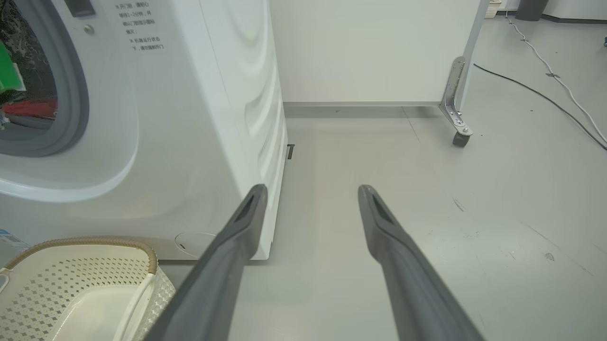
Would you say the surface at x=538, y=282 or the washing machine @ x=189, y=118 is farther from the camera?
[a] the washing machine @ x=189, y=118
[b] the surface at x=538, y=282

b

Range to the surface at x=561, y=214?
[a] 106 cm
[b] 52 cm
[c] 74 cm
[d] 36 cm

b

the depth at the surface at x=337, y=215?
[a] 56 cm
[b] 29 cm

a

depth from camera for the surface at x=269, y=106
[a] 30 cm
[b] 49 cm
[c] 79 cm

b

